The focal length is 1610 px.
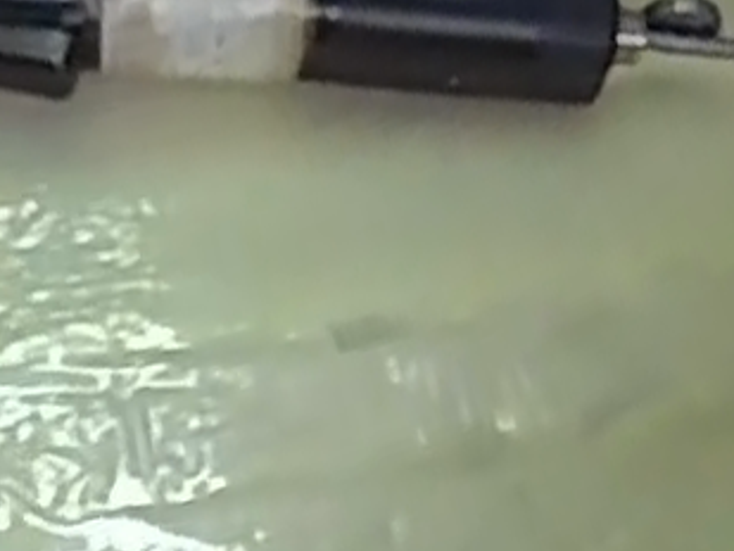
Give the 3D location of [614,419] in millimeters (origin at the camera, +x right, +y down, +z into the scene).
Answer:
(51, 29, 330)

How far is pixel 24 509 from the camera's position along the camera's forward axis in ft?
0.98

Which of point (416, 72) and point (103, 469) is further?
point (416, 72)

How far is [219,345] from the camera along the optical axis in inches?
13.02

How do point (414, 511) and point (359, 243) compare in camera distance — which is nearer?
point (414, 511)

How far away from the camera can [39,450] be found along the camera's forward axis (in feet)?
1.02

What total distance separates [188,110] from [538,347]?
9.7 centimetres

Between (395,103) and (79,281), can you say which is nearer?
(79,281)

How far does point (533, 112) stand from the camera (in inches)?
14.65

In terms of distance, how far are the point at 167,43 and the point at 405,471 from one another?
110 millimetres

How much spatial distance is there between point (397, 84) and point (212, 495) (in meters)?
0.11

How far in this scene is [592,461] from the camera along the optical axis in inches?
12.75

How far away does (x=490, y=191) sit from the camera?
35.8 cm

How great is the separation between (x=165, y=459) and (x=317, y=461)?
0.099ft

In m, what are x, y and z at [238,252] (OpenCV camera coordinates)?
(-0.028, -0.005, 0.351)

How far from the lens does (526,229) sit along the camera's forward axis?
35.4 centimetres

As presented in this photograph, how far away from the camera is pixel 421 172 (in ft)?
1.19

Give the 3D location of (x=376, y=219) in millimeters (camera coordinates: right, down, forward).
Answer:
(2, -12, 356)

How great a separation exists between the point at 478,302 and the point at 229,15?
8.4 centimetres

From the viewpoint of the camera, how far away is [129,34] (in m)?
0.35

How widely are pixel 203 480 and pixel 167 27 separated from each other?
103 mm
